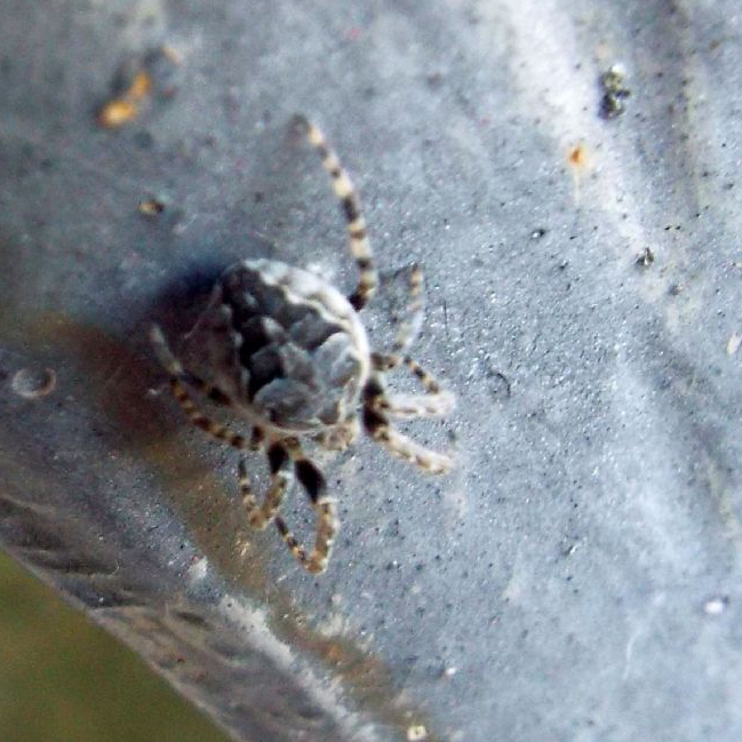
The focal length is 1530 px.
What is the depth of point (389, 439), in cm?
6.9
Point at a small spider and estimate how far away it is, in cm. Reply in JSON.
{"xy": [304, 369], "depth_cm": 6.4}
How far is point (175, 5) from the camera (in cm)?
5.6
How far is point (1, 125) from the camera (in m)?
0.055
